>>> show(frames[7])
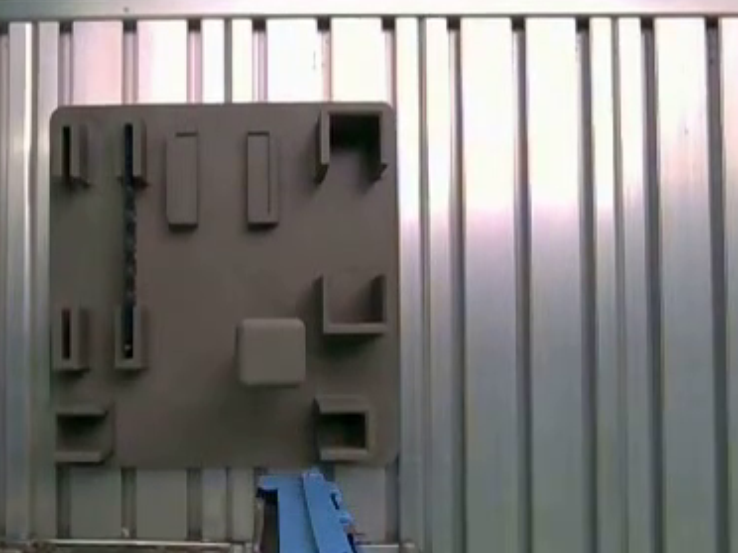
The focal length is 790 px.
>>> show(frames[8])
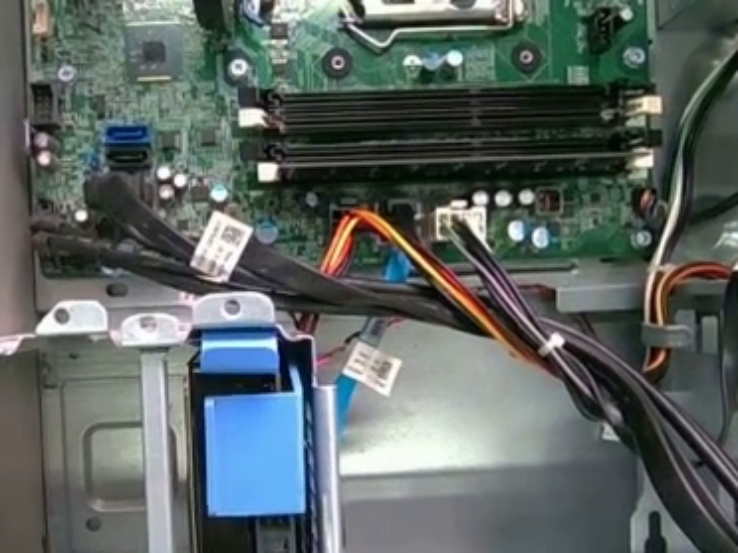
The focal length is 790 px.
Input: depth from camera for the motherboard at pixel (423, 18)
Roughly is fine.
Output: The motherboard at pixel (423, 18) sits about 12 in away.
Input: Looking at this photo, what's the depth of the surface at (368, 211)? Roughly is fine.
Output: 12 in, roughly.
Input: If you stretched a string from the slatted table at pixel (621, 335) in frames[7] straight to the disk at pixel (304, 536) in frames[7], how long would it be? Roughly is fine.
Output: Somewhere around 14 in.
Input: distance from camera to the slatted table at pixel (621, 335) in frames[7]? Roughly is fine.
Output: I'd say 19 in.
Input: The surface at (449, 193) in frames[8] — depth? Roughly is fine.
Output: 12 in, roughly.
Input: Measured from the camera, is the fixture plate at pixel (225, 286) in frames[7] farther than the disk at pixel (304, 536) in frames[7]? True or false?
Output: true
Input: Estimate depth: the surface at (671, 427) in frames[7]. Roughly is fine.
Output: The camera is 19 in from the surface at (671, 427) in frames[7].
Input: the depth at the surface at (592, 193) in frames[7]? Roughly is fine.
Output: I'd estimate 20 in.
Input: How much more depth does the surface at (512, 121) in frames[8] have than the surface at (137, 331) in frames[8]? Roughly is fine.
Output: Looks like 6 in.
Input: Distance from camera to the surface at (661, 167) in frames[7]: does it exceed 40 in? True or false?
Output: false
